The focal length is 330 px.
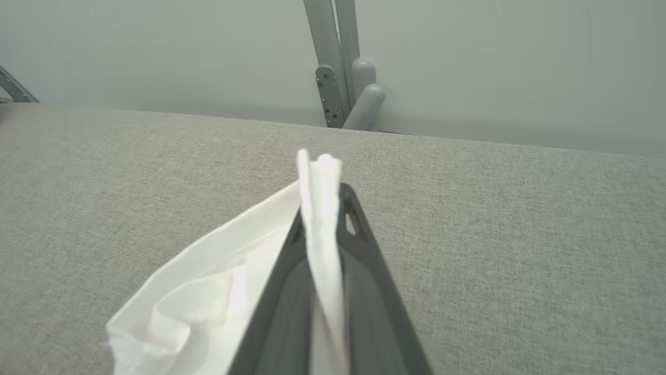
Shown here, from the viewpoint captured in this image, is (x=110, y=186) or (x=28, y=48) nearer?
(x=110, y=186)

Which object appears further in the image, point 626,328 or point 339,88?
point 339,88

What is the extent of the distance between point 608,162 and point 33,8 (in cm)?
95.8

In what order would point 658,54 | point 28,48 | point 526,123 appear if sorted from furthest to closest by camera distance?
point 28,48
point 526,123
point 658,54

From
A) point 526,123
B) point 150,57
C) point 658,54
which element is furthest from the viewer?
point 150,57

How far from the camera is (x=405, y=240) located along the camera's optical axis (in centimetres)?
20.6

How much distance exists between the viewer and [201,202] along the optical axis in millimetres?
241

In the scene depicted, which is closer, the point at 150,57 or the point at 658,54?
the point at 658,54

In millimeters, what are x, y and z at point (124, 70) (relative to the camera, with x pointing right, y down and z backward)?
(-466, -261, -685)

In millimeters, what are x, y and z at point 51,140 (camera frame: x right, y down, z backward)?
(-299, -49, -323)

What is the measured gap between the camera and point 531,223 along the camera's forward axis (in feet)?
0.669

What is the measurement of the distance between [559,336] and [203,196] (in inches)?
9.20

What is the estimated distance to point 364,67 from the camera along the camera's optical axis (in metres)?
0.522

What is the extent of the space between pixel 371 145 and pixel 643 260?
6.94 inches

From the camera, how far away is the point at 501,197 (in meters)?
0.218

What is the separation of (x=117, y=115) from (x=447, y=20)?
1.394ft

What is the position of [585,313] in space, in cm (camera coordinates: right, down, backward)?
(12.7, 6.3, -17.1)

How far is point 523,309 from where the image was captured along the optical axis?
0.175 m

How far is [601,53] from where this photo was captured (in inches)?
15.99

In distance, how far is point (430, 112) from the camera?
1.849ft

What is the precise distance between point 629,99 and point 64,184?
0.677m

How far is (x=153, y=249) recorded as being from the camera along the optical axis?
221mm

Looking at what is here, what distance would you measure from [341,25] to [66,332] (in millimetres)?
474
